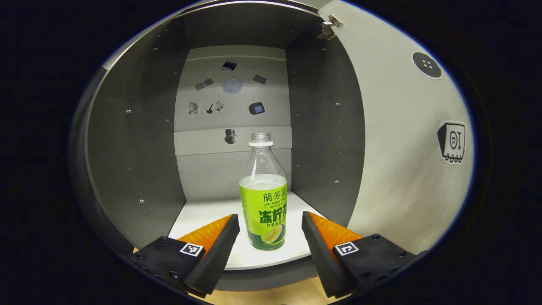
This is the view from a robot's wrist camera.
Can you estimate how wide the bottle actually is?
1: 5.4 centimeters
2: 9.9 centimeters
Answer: 1
